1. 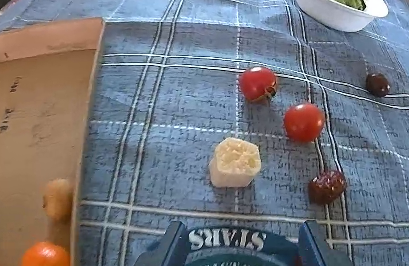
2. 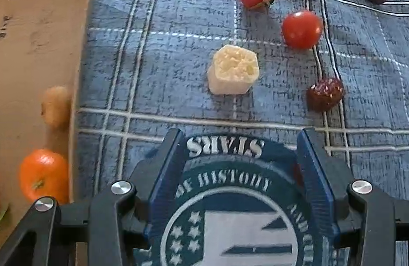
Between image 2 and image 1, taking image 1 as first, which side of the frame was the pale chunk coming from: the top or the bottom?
the bottom
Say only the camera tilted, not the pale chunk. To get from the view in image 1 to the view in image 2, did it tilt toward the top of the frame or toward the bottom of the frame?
toward the bottom of the frame
